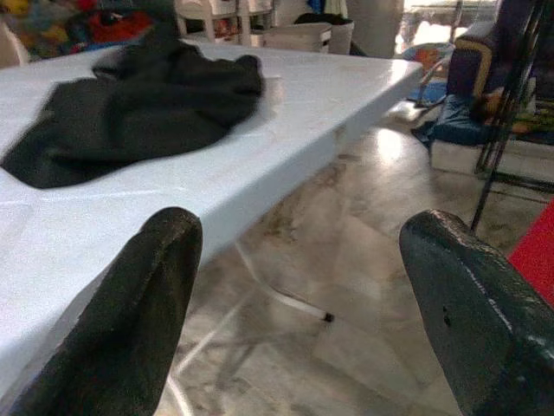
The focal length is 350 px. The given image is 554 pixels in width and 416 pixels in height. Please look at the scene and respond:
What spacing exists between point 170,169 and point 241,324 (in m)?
0.76

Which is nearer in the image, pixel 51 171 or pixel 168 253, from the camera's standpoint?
pixel 168 253

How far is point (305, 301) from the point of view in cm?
108.3

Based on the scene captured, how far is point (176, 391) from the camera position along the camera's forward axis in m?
0.79

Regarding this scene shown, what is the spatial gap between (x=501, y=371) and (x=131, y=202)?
0.30 m

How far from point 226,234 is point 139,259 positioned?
0.24 metres

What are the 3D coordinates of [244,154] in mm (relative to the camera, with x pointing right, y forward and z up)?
(-38, 383, 57)

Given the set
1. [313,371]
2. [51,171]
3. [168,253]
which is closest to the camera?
[168,253]

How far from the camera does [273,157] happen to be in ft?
1.24

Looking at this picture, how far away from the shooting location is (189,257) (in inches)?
3.56

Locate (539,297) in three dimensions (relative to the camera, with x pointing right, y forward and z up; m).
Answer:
(0.046, 0.062, -0.016)

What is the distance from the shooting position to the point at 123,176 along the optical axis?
1.145 ft

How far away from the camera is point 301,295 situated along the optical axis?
1.10m

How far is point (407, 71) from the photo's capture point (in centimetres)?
64.9

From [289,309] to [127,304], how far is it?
103.8 centimetres

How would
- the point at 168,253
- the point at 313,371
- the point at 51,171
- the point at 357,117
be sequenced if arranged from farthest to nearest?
1. the point at 313,371
2. the point at 357,117
3. the point at 51,171
4. the point at 168,253

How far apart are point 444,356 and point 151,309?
67 mm

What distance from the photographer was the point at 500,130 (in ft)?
4.75

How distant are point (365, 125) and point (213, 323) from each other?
761 mm

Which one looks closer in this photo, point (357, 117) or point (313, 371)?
point (357, 117)

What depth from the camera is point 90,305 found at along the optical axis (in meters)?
0.06

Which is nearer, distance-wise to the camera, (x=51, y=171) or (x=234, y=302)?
(x=51, y=171)

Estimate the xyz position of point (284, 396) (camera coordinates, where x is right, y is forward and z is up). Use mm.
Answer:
(11, 866, -467)
